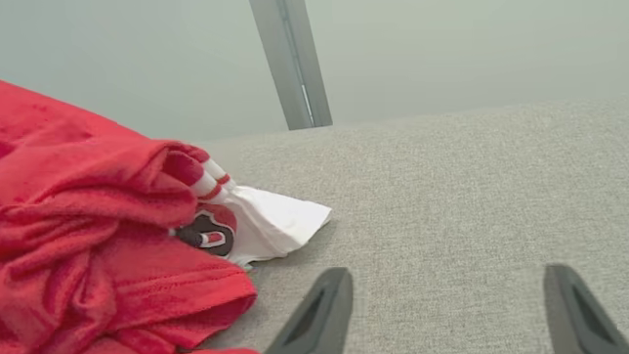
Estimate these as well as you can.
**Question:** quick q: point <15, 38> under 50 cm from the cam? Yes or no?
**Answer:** No.

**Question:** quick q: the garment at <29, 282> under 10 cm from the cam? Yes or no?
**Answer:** No.

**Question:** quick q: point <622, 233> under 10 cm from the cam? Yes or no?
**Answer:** No.

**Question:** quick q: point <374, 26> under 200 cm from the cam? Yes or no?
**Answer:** Yes.

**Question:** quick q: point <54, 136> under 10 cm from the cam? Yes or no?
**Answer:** No.

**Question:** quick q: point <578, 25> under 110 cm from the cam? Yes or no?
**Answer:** Yes.

